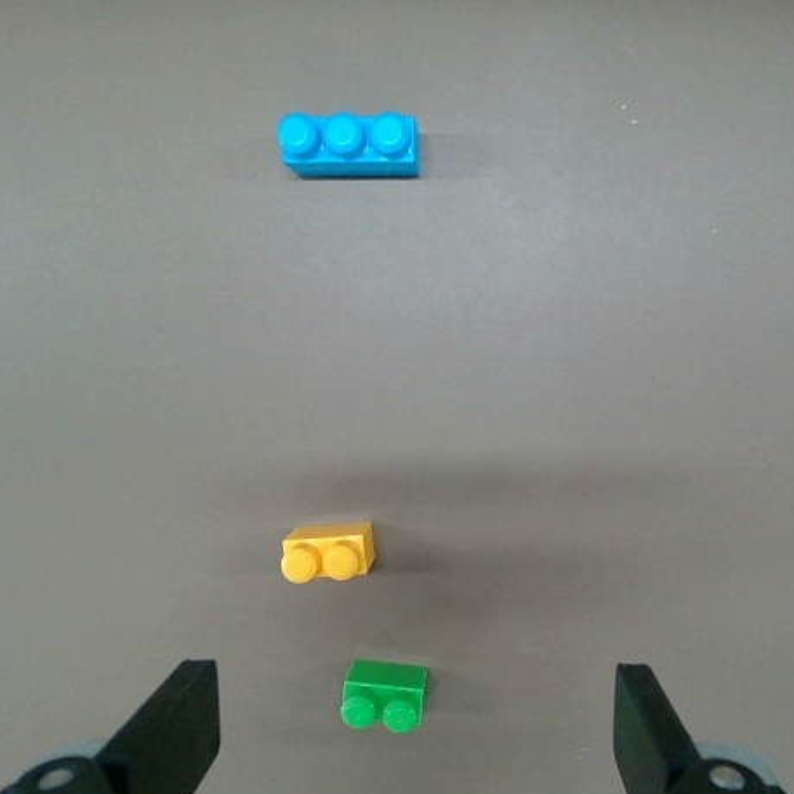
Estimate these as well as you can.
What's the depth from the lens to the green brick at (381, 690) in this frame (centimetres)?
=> It's about 52.4 cm away.
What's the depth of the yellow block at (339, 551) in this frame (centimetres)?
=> It's about 49.6 cm away.
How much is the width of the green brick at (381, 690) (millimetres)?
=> Around 62 mm, I'd say.
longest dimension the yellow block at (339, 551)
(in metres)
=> Probably 0.065 m.
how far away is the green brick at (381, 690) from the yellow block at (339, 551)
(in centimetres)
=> It's about 12.0 cm.
